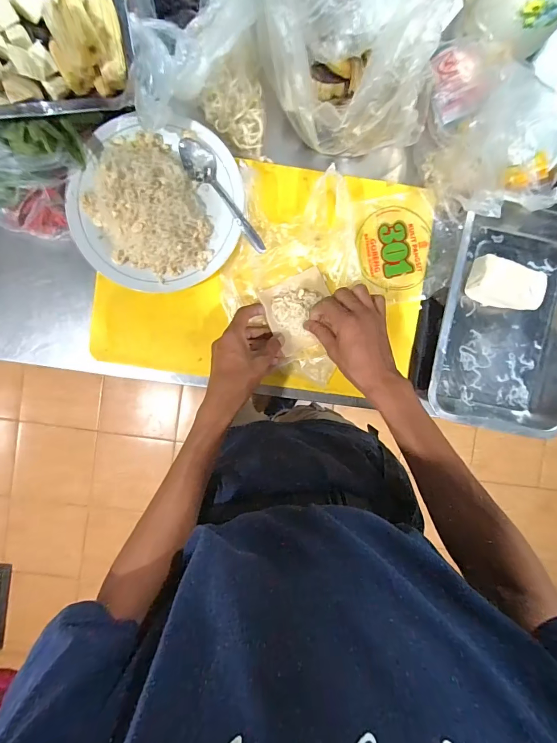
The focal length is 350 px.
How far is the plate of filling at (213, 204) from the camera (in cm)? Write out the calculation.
Edge pixels: (65, 203), (245, 203)
Real size across the line of sight ~ 22.4 cm
Apparent size = 245 - 65 = 180 px
Depth = focal length * real size / apparent size = 350 * 22.4 / 180 = 43.6 cm
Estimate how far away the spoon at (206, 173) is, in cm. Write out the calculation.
Edge pixels: (191, 137), (256, 251)
Real size across the line of sight ~ 16.8 cm
Apparent size = sqrt((256 - 191)**2 + (251 - 137)**2) = 131 px
Depth = focal length * real size / apparent size = 350 * 16.8 / 131 = 44.9 cm
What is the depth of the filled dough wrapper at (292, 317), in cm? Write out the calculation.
Edge pixels: (286, 279), (320, 355)
Real size across the line of sight ~ 11.3 cm
Apparent size = sqrt((320 - 286)**2 + (355 - 279)**2) = 83 px
Depth = focal length * real size / apparent size = 350 * 11.3 / 83 = 47.7 cm
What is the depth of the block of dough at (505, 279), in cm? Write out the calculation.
Edge pixels: (468, 273), (543, 299)
Real size across the line of sight ~ 10.8 cm
Apparent size = sqrt((543 - 468)**2 + (299 - 273)**2) = 79 px
Depth = focal length * real size / apparent size = 350 * 10.8 / 79 = 47.8 cm
